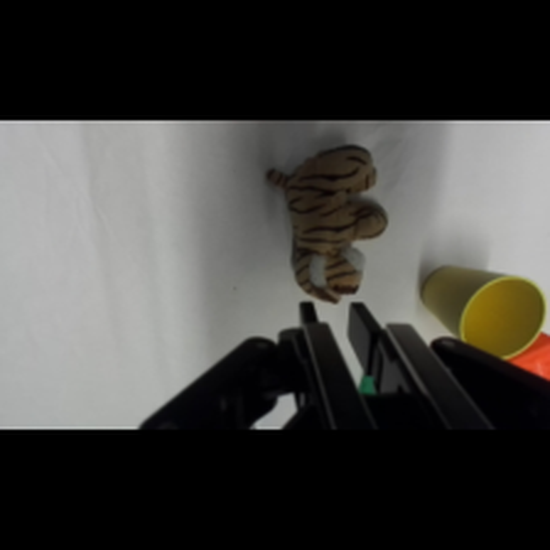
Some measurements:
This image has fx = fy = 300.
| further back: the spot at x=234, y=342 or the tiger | The spot at x=234, y=342 |
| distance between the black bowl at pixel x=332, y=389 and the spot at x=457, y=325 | Not found |
